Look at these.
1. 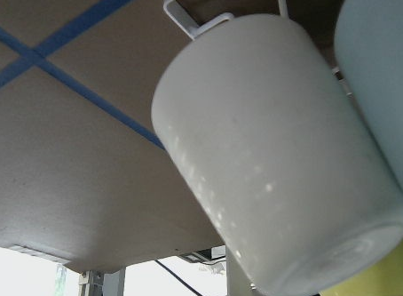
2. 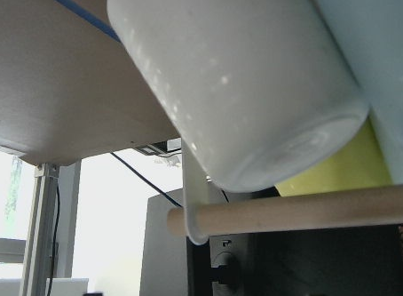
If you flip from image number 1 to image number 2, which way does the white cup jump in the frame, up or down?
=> up
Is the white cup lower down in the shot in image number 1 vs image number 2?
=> yes
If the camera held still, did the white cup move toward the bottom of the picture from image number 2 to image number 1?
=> yes
